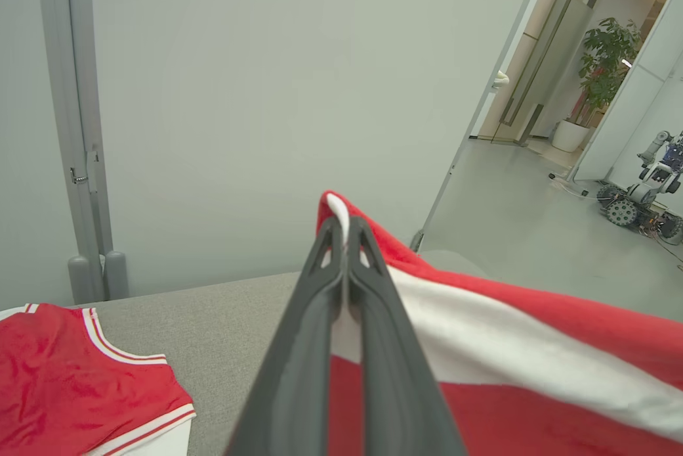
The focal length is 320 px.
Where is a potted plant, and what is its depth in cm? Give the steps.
Pixel: (612, 41)
Edges: (581, 142), (618, 22)
Apparent span = sqrt((618 - 581)**2 + (142 - 22)**2) = 126 px
Physical span ~ 126.3 cm
Depth = focal length * physical span / apparent span = 320 * 126.3 / 126 = 320.8 cm
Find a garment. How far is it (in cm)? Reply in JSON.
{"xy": [37, 391], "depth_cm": 30.6}
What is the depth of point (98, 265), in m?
0.698
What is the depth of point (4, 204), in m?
0.549
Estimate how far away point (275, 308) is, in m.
0.518
